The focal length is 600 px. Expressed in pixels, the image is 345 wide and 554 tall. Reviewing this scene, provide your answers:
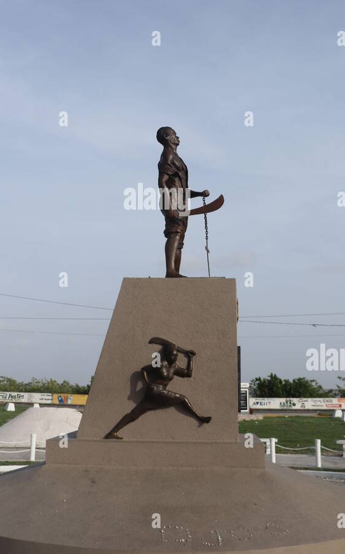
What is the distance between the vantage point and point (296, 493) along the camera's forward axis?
896 centimetres

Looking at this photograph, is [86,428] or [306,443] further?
[306,443]

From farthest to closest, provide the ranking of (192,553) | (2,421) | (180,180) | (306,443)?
(2,421)
(306,443)
(180,180)
(192,553)

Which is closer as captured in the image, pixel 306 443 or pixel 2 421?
pixel 306 443

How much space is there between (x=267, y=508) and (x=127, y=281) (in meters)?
4.07

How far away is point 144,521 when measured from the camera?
777 cm

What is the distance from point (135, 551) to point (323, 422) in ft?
124

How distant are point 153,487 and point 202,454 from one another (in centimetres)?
92

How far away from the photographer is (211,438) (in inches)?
367

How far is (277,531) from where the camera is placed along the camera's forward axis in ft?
25.5

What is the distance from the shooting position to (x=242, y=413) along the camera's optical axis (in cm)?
5062

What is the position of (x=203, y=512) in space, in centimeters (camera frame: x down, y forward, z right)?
(299, 798, 38)

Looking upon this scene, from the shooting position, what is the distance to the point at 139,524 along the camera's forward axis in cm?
772

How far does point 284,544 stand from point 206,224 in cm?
578

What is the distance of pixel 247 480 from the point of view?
8.86 m

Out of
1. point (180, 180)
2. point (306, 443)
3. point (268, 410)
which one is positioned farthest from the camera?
point (268, 410)

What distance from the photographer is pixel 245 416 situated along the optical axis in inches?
1989

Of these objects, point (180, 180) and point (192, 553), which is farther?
point (180, 180)

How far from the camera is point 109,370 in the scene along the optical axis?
31.9 ft

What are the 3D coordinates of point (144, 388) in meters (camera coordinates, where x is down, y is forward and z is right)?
(1.72, 9.53, -0.44)

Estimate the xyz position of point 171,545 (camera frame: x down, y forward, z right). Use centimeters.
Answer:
(309, 728, -2)

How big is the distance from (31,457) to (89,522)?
12406 mm

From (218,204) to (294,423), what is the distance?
33254mm
